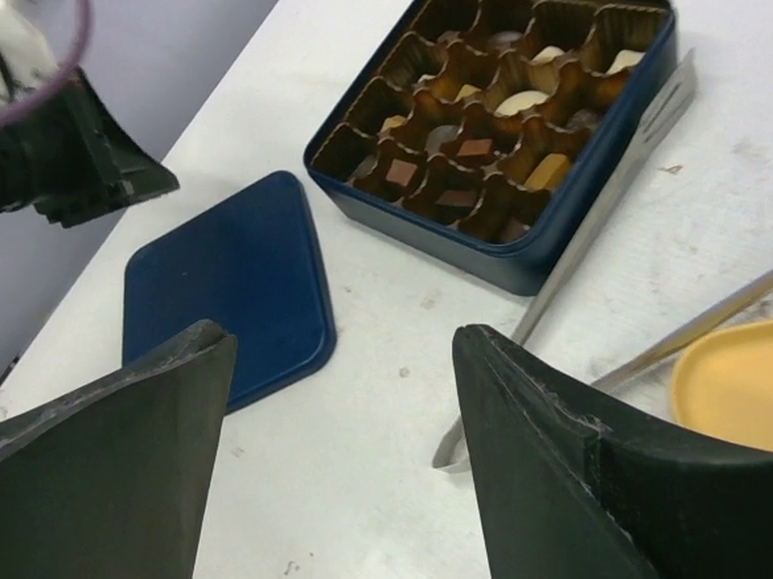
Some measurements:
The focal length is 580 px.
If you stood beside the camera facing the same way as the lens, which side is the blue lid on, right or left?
left
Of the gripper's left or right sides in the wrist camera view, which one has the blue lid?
left
